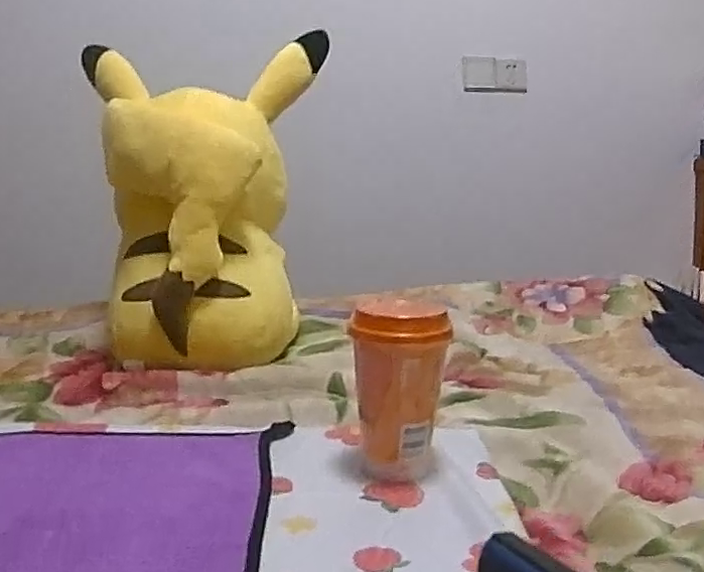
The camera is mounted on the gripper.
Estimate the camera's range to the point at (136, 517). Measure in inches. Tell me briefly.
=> Measured from the camera, the point at (136, 517) is 19.9 in away.
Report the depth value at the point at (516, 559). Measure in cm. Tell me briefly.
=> The z-distance from the camera to the point at (516, 559) is 11.5 cm.
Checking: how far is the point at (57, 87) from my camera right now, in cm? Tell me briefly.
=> The point at (57, 87) is at a depth of 180.6 cm.
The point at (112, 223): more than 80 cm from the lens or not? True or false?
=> true
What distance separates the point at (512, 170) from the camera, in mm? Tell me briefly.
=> In this image, the depth of the point at (512, 170) is roughly 1932 mm.
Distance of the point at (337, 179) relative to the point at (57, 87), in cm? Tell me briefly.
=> A string stretched from the point at (57, 87) to the point at (337, 179) would measure 77.4 cm.
